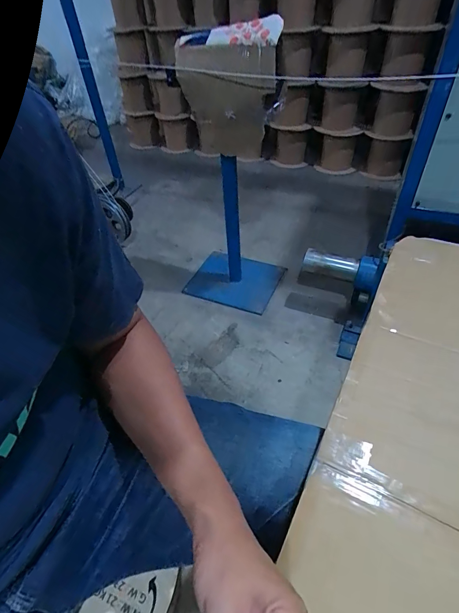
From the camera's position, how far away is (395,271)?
2.440 ft

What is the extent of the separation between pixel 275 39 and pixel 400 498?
1165 millimetres

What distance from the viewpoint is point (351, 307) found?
1608mm

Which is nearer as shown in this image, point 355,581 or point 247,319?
point 355,581

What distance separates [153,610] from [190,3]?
2.900 m

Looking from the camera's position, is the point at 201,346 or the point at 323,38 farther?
the point at 323,38

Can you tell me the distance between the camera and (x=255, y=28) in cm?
102.8

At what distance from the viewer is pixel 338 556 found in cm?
39.4

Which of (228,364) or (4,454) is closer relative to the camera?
(4,454)

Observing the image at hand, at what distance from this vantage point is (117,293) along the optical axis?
1.201ft

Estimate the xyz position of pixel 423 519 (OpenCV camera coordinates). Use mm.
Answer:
(228, 251, 404)

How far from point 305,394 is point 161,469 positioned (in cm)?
109.7

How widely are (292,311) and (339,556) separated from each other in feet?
4.263

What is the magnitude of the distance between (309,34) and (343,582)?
2473 millimetres

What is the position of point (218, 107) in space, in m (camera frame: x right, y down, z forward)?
(-0.038, -0.664, 1.145)

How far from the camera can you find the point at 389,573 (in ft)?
1.243

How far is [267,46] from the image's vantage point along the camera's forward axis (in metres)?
1.018

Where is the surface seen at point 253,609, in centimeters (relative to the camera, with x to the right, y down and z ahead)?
(1.7, 21.1, 23.9)

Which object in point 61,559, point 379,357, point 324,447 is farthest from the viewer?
point 379,357

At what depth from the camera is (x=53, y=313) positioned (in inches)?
10.08

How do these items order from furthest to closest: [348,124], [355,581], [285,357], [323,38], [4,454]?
[348,124], [323,38], [285,357], [355,581], [4,454]

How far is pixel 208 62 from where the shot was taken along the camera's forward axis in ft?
3.543

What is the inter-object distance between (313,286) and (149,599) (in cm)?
148.7
